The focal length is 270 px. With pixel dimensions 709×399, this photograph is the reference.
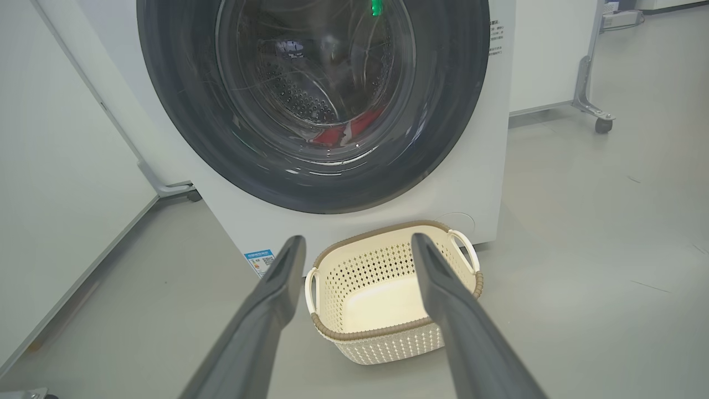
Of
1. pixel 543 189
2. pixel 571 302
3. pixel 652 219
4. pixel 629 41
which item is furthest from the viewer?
pixel 629 41

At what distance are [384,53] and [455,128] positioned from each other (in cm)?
16.4

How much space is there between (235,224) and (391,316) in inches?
14.90

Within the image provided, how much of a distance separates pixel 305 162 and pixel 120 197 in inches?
38.23

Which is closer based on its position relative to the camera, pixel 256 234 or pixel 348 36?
pixel 348 36

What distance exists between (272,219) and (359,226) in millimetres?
180

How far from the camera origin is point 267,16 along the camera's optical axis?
1.326 feet

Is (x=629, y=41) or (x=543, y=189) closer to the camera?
(x=543, y=189)

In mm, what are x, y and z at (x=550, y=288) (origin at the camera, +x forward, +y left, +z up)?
(529, -392, -151)

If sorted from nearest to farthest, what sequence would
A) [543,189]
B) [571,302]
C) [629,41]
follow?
[571,302], [543,189], [629,41]

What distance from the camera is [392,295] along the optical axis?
1.950ft

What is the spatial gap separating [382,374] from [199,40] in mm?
608

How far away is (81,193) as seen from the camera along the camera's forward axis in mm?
864

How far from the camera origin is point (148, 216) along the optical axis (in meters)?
1.20

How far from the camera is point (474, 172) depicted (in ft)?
1.66

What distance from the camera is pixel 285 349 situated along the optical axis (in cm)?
55.4

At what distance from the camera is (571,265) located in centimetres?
55.8

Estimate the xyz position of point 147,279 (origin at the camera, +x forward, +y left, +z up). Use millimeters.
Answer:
(840, 659, -210)

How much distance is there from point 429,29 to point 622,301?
0.58m

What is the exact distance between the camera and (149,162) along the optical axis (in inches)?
45.13

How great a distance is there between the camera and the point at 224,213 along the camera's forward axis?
55.0 cm

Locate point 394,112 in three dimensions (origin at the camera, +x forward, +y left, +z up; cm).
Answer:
(44.5, -6.6, 16.7)

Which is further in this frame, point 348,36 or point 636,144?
point 636,144
